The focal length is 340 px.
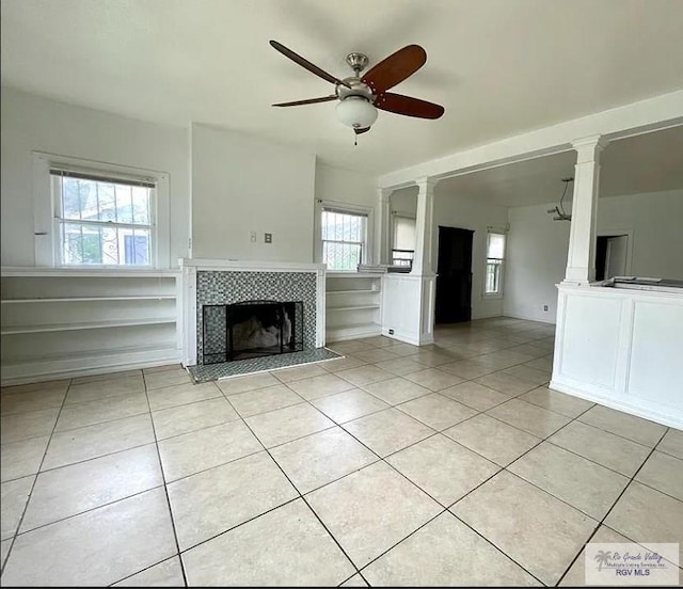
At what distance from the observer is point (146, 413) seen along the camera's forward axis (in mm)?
2619

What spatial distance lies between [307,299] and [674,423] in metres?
3.66

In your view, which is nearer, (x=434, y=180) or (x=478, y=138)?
(x=478, y=138)

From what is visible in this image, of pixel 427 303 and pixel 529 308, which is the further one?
pixel 529 308

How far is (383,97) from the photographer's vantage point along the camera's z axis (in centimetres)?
240

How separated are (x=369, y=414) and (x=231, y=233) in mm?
2659

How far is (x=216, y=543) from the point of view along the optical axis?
4.89 feet

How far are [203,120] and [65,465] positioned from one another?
3.24m

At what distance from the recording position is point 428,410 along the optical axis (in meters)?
2.81

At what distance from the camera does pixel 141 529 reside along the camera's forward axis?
61.0 inches

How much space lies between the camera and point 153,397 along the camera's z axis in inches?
115

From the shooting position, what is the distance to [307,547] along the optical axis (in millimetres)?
1490

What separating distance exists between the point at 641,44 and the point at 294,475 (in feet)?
11.2

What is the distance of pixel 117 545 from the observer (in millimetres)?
1456

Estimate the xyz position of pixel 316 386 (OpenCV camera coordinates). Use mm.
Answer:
(-237, 871, 3254)

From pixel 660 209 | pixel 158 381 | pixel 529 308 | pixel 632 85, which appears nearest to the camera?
pixel 632 85

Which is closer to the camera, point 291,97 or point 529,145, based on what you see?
point 291,97

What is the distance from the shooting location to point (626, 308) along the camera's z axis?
2.94 meters

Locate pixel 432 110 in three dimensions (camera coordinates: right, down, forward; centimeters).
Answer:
(67, -135, 252)

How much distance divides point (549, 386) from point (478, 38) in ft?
10.1

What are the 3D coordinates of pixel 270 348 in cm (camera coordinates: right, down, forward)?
(-91, 69, 441)

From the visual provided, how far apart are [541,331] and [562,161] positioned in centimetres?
321

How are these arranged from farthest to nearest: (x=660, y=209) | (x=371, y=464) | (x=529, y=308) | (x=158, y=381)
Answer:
(x=529, y=308), (x=660, y=209), (x=158, y=381), (x=371, y=464)
